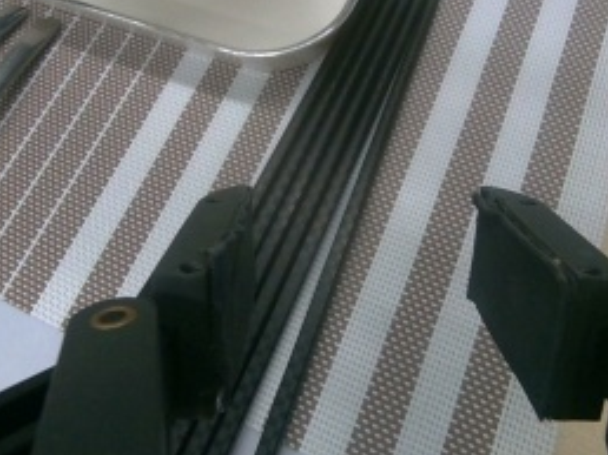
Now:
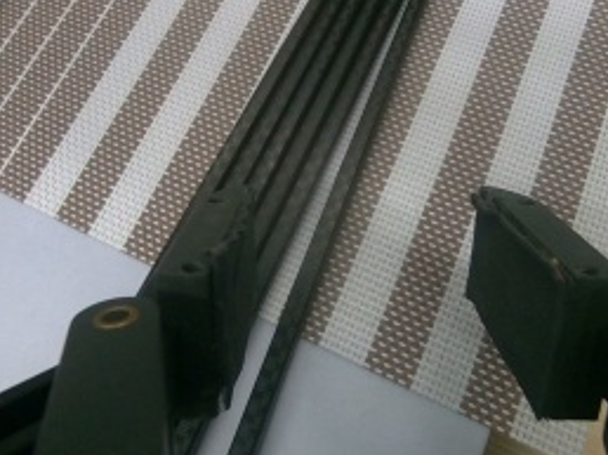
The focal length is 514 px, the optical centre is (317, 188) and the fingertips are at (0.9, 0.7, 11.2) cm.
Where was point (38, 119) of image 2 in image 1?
[43, 232]
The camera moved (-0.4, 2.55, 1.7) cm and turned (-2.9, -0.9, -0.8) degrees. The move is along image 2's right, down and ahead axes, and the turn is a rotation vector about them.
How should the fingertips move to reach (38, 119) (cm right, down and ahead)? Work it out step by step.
In image 1: (43, 232)
Lens distortion: small
Without the rotation = (43, 232) rotated by (2.9, 0.9, 0.8) degrees = (54, 202)
Parallax in y = 202 - 119 = 83 px
Pixels from centre = 202 - 188 = 14 px
Depth = (focal length * move down - pixels from centre * move ahead) / parallax = (514 * 2.55 - 14 * 1.7) / 83 = (1310.7 - 23.8) / 83 = 1286.9 / 83 = 15.5 cm
Right of the camera = (x - centre x) * depth / focal length = (38 - 317) * 15.5 / 514 = -8.4 cm
Down from the camera = (y - centre y) * depth / focal length = (119 - 188) * 15.5 / 514 = -2.1 cm
Offset = (right, down, depth) - fingertips = (-8.4, -2.1, 15.5) - (0.9, 0.7, 11.2) = (-9.3, -2.8, 4.3) cm
Is that point where the fingertips would close? no
